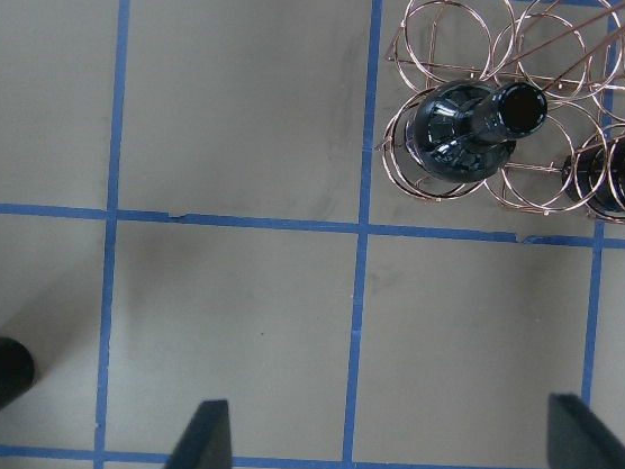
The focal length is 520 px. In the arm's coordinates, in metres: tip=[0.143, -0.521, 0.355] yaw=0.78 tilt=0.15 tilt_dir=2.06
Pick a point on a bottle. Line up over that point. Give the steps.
Bottle: pixel (468, 125)
Spot straight below the gripper: (345, 285)
Error right in the picture ≈ 0.070 m
Error up in the picture ≈ 0.116 m
Picture right, in the arm's axes = (cos(yaw), sin(yaw)) = (cos(0.78), sin(0.78)) = (0.711, 0.703)
Picture up, in the arm's axes = (-sin(yaw), cos(yaw)) = (-0.703, 0.711)
Move = error right * picture right + error up * picture up = 0.070 * (0.711, 0.703) + 0.116 * (-0.703, 0.711) = (-0.032, 0.132) m
New position = tip + move = (0.143, -0.521) + (-0.032, 0.132) = (0.111, -0.389) m
Length of the move = sqrt((-0.032)^2 + 0.132^2) = 0.136 m
Lined up to begin with (within 0.02 m)? 0.136 >= 0.02, so no
